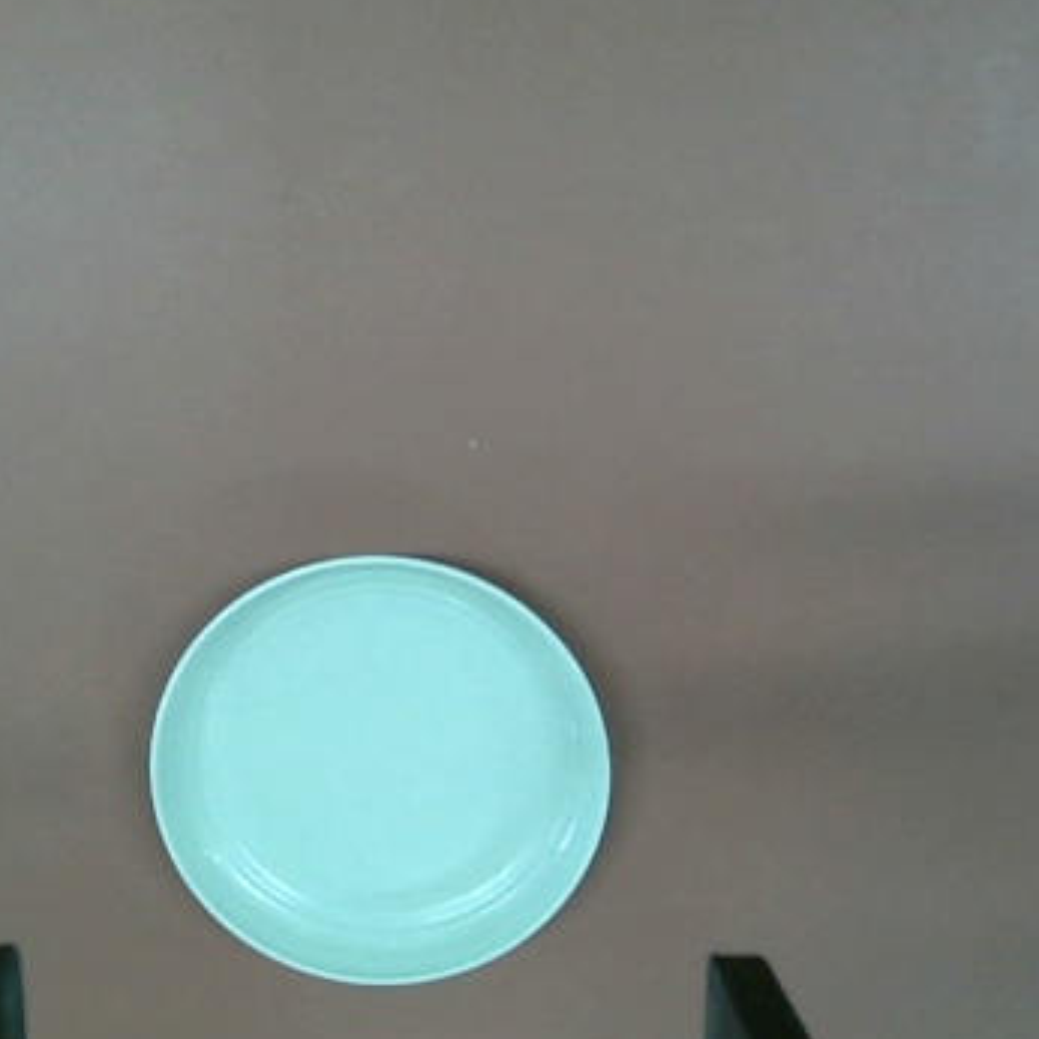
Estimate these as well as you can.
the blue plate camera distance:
520 mm
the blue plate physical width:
198 mm
